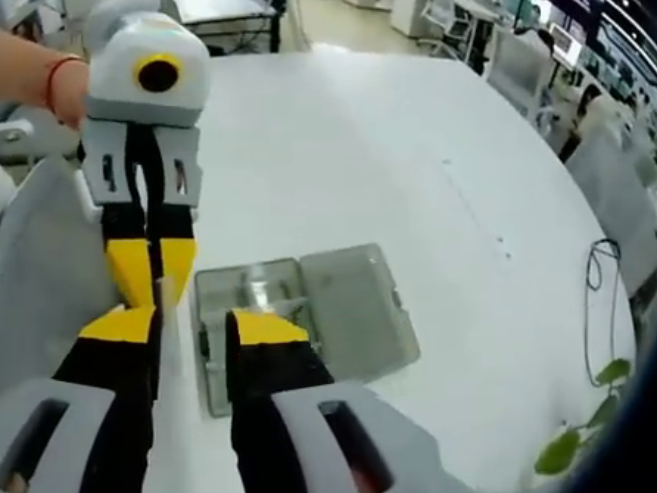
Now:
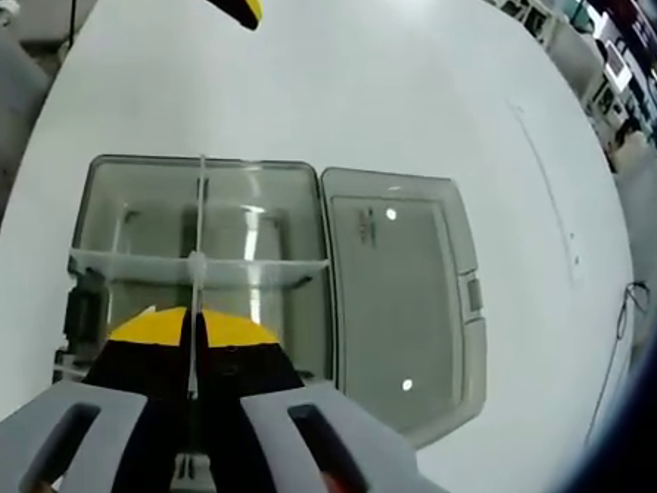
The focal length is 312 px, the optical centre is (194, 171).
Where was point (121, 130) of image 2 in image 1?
hidden
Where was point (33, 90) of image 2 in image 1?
hidden
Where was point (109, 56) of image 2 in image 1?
hidden
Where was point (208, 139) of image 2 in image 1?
[238, 249]
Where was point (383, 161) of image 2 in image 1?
[336, 240]
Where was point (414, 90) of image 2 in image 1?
[356, 184]
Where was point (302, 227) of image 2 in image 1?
[293, 286]
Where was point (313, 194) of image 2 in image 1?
[296, 271]
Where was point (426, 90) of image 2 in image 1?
[365, 181]
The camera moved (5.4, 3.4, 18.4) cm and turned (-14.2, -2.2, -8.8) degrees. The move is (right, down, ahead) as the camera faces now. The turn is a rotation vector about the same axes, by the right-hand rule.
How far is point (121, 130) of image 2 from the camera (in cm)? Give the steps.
Same point in image 1: hidden, so can't triangulate
Depth by eye ~ 22.3 cm
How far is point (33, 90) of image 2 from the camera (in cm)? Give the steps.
Same point in image 1: hidden, so can't triangulate
Depth by eye ~ 24.3 cm
